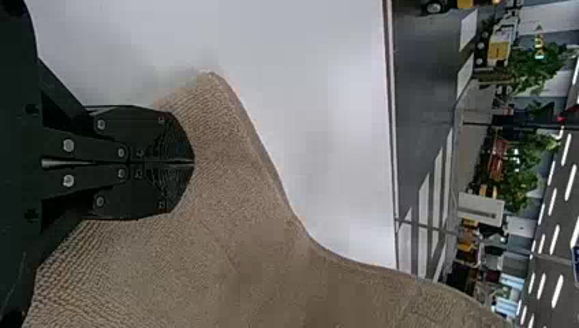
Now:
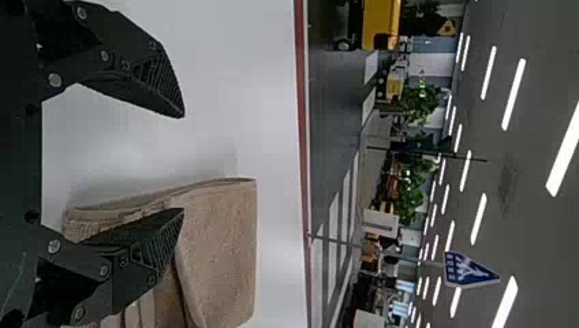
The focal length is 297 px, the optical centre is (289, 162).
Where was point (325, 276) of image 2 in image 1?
[415, 264]
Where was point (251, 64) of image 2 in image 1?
[328, 3]
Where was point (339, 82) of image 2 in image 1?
[429, 51]
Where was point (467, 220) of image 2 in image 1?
out of view
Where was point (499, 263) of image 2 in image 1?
out of view
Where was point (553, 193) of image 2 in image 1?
out of view
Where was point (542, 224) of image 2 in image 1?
out of view
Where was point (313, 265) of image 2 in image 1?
[401, 252]
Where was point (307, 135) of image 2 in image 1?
[393, 113]
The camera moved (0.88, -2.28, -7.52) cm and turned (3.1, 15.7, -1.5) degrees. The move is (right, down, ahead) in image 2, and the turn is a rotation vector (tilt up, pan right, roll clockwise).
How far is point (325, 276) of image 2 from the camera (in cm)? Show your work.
Match in image 1: (415, 264)
Lens distortion: small
With the camera's turn undone = (415, 264) rotated by (-3.1, -15.7, 1.5) degrees = (326, 276)
Shift in x = 326 - 325 = 1 px, too small to triangulate
Estimated depth ≈ 498.8 cm
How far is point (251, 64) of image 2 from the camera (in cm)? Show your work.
Match in image 1: (328, 3)
Lens distortion: small
With the camera's turn undone = (328, 3) rotated by (-3.1, -15.7, 1.5) degrees = (250, 23)
Shift in y = 23 - 64 = -41 px
Pixels from centre = 23 - 162 = -139 px
Depth = (focal length × move down - pixels from centre × move ahead) / shift = (297 × (-2.28) - (-139) × (-7.52)) / (-41) = (-677.16 - 1045.28) / (-41) = -1722.44 / (-41) = 42.0 cm
